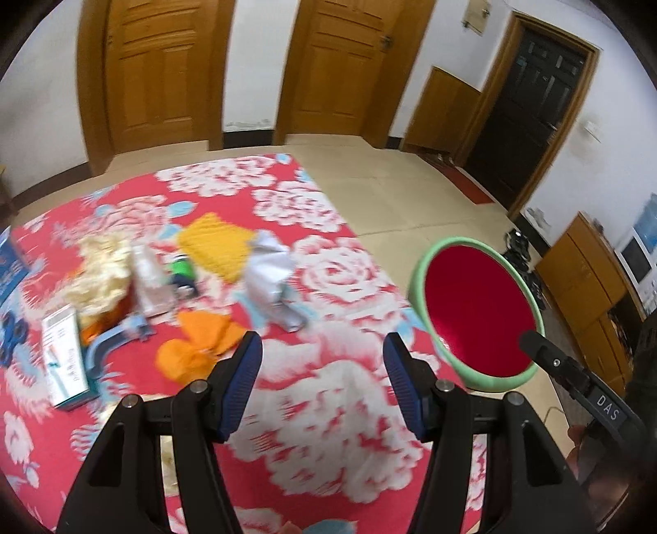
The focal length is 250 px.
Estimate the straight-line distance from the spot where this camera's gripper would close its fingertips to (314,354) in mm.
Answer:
70

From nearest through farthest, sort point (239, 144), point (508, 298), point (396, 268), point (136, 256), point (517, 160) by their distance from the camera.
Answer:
point (136, 256) < point (508, 298) < point (396, 268) < point (239, 144) < point (517, 160)

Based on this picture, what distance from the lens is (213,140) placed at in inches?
54.84

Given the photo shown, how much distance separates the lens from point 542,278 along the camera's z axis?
1.246 meters

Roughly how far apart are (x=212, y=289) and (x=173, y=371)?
89mm

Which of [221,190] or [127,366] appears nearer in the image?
[127,366]

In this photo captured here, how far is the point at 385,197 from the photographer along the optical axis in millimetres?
1448

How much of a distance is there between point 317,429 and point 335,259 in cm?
16.7

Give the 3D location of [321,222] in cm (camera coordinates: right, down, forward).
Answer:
(-0.5, -5.8, 29.6)

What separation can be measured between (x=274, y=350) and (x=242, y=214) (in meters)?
0.169

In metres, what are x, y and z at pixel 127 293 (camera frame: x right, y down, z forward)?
(-0.169, 0.018, 0.167)

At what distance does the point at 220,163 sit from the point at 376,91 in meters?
2.017

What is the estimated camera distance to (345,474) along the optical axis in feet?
0.444

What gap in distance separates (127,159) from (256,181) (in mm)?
1707

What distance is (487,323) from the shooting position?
42.2 centimetres

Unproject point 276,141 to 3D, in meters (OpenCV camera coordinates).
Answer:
(-0.347, -0.922, 1.593)

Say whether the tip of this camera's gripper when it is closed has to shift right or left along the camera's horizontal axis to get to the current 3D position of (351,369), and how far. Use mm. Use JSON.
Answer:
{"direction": "right", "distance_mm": 21}

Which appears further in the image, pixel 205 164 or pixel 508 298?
pixel 508 298

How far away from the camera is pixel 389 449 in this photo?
151 millimetres

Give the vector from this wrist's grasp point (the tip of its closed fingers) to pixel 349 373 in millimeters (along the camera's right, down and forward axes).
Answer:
(19, 45, 57)

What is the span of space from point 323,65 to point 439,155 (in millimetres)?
1378

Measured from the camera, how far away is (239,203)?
0.957 ft

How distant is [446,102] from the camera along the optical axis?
170.5 cm

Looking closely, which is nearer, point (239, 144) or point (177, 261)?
point (177, 261)

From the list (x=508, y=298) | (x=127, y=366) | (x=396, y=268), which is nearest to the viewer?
(x=127, y=366)

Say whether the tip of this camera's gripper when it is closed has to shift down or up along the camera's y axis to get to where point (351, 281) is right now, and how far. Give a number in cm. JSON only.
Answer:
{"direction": "up", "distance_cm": 2.5}

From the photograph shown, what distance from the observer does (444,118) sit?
1.844 metres
